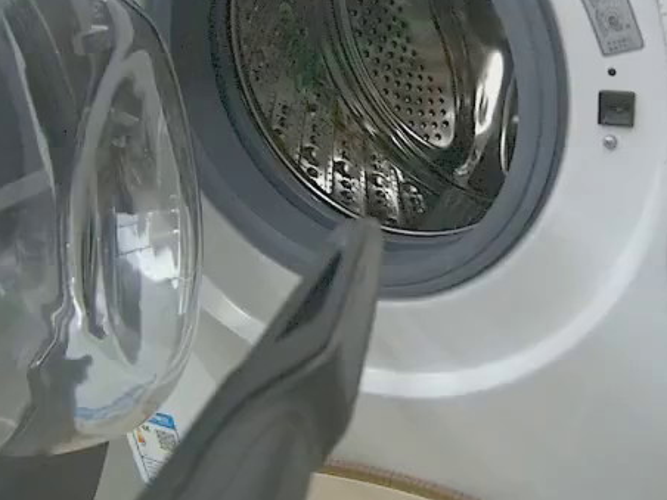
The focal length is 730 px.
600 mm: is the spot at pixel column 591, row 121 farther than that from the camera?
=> no
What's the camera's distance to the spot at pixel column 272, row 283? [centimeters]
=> 62.9
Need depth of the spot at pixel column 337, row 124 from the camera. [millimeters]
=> 783
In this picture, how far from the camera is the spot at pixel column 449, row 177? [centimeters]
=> 91.1
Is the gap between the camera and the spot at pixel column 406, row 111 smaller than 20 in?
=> no
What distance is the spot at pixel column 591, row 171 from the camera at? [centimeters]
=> 43.1
